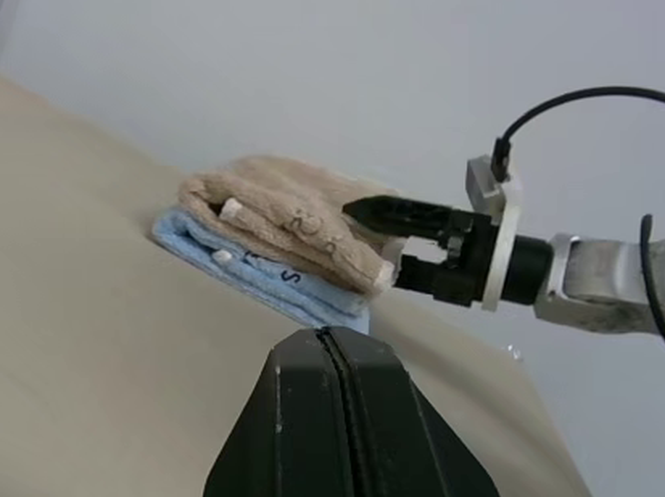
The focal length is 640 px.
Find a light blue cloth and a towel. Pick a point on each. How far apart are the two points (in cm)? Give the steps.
Light blue cloth: at (316, 303), depth ≈ 42.2 cm
Towel: at (277, 206), depth ≈ 41.6 cm
Offset across the image ≈ 6.9 cm
Depth offset = 42.2 − 41.6 = 0.6 cm
Straight-line distance = √(offset across the image² + depth offset²) = √(6.9² + 0.6²) = 6.9 cm
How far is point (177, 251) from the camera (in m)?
0.435
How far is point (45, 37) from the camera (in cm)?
75.6
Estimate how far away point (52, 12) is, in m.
0.749
